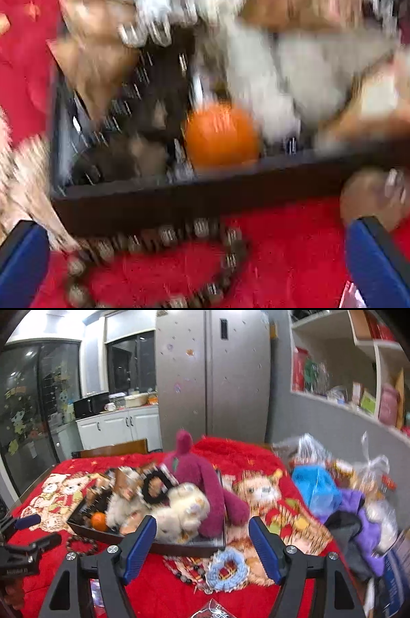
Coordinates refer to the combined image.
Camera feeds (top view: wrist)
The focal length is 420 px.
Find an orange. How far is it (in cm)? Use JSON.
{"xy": [219, 133], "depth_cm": 19.6}
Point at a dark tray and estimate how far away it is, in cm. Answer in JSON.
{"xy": [276, 180], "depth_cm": 19.0}
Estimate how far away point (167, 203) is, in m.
0.186
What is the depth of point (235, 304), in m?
0.172
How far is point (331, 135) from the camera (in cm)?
21.1
